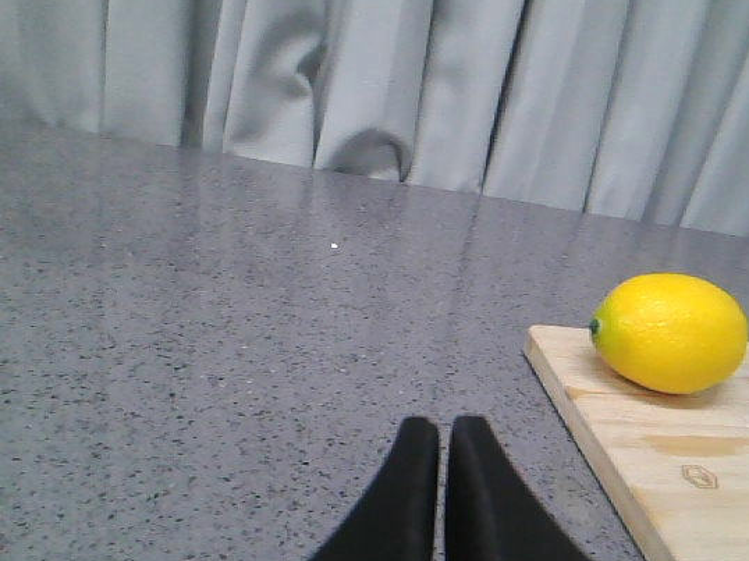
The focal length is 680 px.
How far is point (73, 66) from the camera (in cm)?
63.9
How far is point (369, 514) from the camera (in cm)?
8.0
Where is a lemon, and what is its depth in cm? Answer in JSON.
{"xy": [670, 330], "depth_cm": 35.2}
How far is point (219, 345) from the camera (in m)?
0.37
